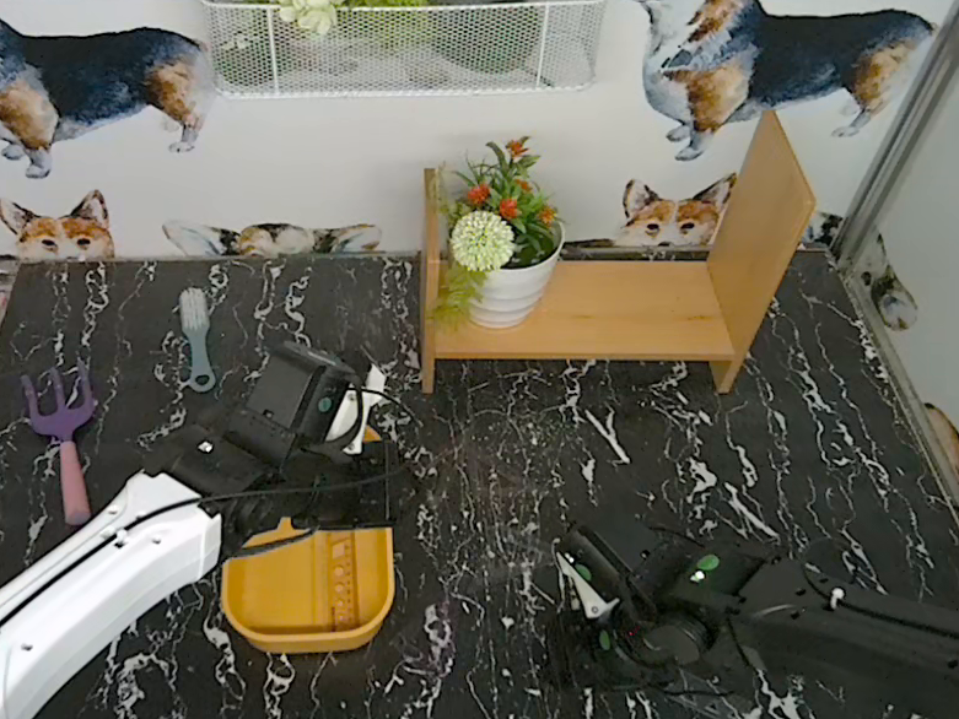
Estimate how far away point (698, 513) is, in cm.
99.4
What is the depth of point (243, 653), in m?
0.893
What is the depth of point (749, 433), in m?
1.060
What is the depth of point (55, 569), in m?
0.503
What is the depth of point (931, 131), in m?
1.104
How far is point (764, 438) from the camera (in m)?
1.053
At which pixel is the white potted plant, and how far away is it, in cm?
(512, 292), 98.8 cm
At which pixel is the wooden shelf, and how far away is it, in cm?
(596, 309), 107.9 cm
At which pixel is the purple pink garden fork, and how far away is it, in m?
(64, 415), 1.081 m
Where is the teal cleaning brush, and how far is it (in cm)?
(194, 306), 117.9 cm
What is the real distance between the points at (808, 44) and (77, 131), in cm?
86.8
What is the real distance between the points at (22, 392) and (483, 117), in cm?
64.5
